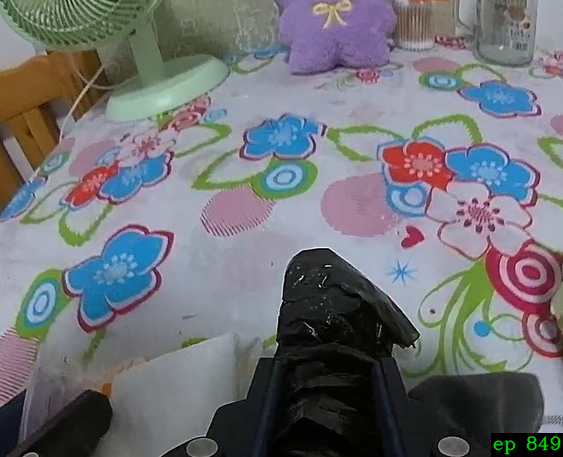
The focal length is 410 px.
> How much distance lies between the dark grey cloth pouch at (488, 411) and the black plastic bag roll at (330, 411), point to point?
About 6.0 centimetres apart.
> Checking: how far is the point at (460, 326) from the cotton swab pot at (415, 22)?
Close to 42.4 centimetres.
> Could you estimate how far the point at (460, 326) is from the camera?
Somewhere near 18.0 centimetres.
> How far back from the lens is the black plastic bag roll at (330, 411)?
The camera is 10.0 centimetres from the black plastic bag roll at (330, 411).
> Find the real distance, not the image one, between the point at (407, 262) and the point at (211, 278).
Roughly 11.4 centimetres in a straight line.
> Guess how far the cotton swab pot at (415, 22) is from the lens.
The cotton swab pot at (415, 22) sits about 45.3 centimetres away.
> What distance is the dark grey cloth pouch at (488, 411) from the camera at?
The depth is 11.3 centimetres.
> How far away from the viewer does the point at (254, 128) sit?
37.4 centimetres.
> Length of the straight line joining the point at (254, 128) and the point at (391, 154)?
13.8 centimetres
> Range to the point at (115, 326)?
Around 22.6 centimetres.
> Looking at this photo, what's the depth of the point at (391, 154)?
30.0 centimetres from the camera.
